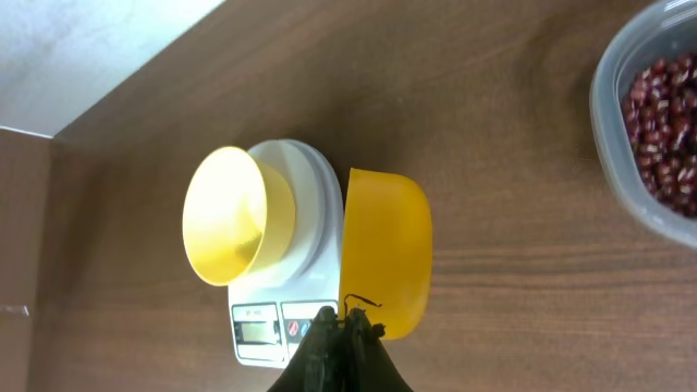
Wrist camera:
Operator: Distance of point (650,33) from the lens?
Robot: about 163 millimetres
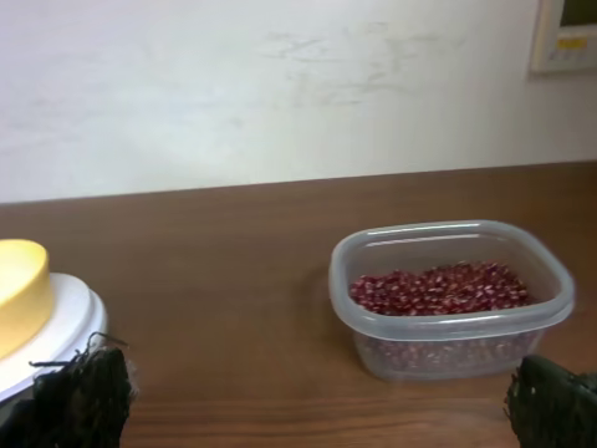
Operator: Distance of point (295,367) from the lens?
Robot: about 312 millimetres
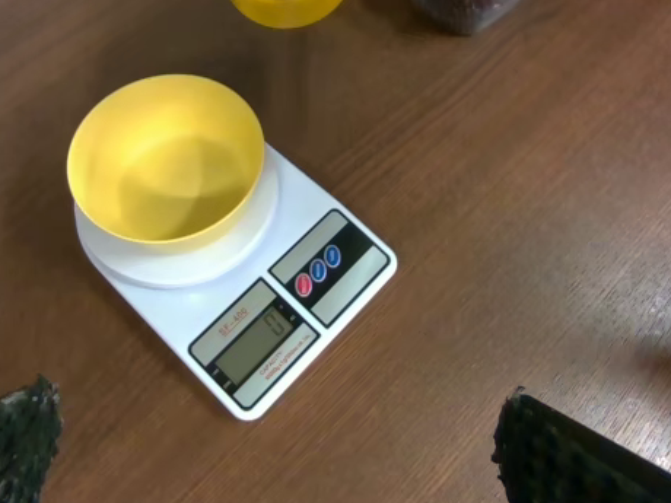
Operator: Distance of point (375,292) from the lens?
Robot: about 327 millimetres
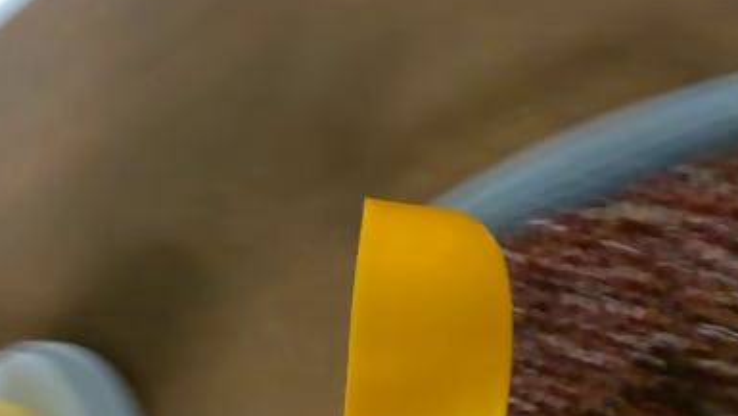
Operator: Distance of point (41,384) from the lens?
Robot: about 342 millimetres
